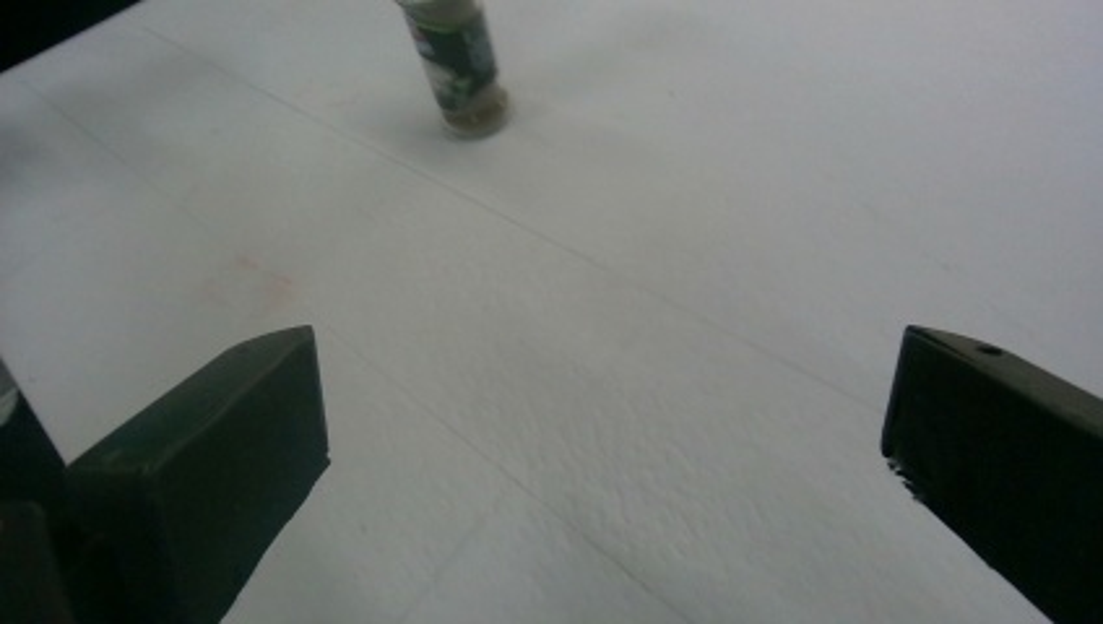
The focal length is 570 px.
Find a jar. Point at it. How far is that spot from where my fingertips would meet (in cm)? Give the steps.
Where the fingertips would meet: pixel (595, 344), depth ≈ 11.2 cm
Jar: pixel (456, 63), depth ≈ 27.2 cm
Forward = object depth - fingertip depth = 27.2 - 11.2 = 16.0 cm
Right of the fingertips ≈ -5.4 cm
Down from the fingertips ≈ -12.6 cm
Total distance = √(forward² + right² + down²) = √(16.0² + (-5.4)² + (-12.6)²) = 21.1 cm
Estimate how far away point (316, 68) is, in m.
0.379
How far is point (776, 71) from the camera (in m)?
0.300
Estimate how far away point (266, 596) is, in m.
0.190
